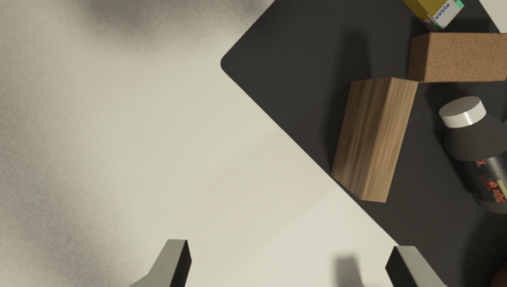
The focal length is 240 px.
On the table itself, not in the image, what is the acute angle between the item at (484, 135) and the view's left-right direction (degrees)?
53 deg
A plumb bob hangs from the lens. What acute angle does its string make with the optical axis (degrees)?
13 deg
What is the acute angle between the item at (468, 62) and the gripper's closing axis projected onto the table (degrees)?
1 deg
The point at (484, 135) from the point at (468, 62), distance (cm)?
6.5 cm
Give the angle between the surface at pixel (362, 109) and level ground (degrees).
90 deg
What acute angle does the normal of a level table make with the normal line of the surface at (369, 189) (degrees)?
0 deg
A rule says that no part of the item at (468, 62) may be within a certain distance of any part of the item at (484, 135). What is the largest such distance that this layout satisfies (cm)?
1.4 cm
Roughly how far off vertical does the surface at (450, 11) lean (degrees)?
90 deg
